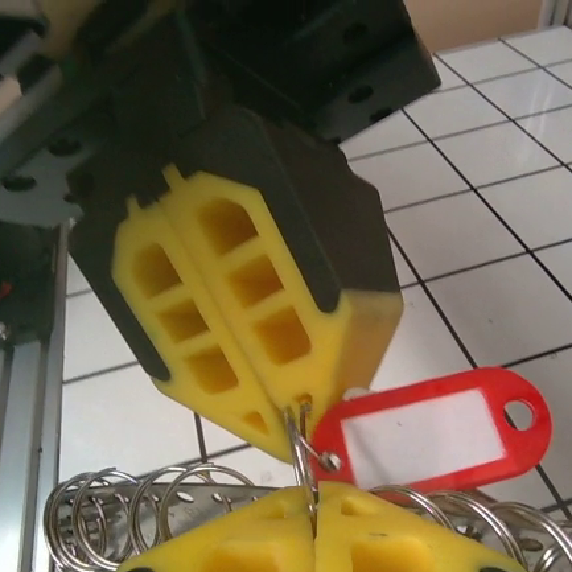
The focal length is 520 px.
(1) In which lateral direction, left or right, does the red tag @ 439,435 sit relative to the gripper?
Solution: right
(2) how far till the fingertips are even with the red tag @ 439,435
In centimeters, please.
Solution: 1.3 cm
